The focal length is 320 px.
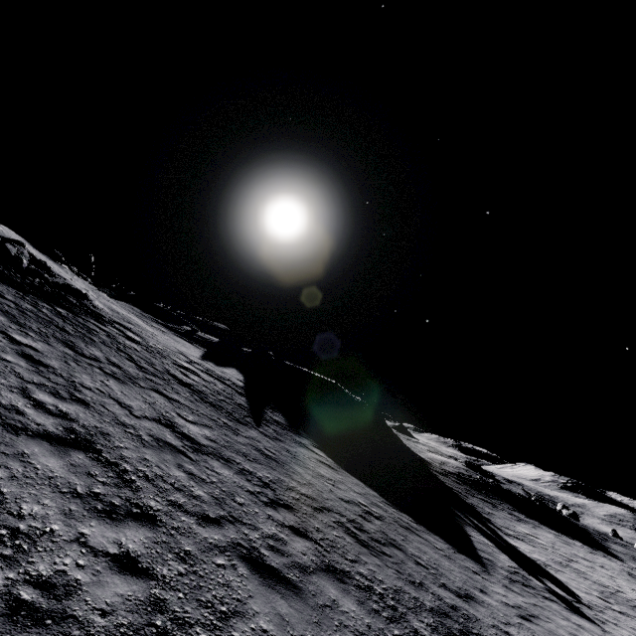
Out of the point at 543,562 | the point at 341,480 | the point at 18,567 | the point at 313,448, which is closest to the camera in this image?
the point at 18,567

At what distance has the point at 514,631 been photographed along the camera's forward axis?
323 inches

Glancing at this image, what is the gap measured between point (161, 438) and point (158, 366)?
7987 mm

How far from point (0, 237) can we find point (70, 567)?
2436cm

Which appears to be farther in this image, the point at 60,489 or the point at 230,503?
the point at 230,503

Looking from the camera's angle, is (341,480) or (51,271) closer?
(341,480)

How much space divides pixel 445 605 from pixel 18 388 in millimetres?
11130

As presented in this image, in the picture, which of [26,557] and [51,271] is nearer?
[26,557]

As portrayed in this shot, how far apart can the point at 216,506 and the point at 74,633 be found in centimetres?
357

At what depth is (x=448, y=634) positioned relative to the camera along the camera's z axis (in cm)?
661

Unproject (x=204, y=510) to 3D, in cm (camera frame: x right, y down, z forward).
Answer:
(-225, 381, 629)

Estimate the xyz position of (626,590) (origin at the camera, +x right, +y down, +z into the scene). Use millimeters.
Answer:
(19998, 17679, 20609)

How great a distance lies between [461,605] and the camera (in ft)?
26.8

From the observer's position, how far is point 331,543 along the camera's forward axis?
7750 mm

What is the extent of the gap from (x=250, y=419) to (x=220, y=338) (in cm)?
3573

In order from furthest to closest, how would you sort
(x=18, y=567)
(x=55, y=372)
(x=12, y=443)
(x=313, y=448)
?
1. (x=313, y=448)
2. (x=55, y=372)
3. (x=12, y=443)
4. (x=18, y=567)

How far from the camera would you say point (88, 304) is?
2056 centimetres

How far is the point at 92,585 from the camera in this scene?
12.2 ft

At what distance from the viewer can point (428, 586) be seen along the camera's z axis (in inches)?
324

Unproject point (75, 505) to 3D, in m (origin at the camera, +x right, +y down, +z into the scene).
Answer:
(-3.61, 2.78, 4.72)

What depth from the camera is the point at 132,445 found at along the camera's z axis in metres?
7.19

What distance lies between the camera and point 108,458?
6254mm

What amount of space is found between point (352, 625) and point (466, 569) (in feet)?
26.1
